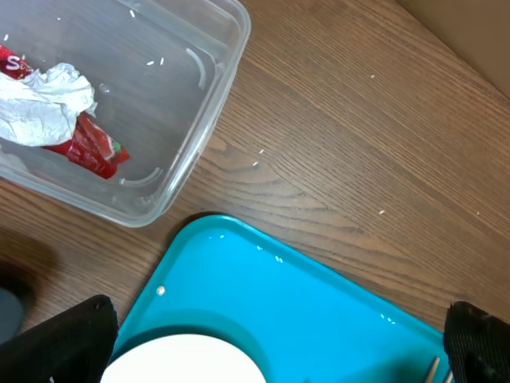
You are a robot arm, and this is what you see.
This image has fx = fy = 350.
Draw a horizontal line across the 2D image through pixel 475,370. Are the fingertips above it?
Yes.
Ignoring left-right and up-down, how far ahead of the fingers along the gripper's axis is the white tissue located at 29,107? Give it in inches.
7.7 inches.
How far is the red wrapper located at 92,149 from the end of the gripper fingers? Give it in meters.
0.269 meters.
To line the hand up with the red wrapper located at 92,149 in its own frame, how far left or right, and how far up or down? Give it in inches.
6.4 inches left / 1.0 inches down.
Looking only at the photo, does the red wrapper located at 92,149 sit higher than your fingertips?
Yes.
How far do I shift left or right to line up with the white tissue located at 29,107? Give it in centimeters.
19.6 centimeters left.
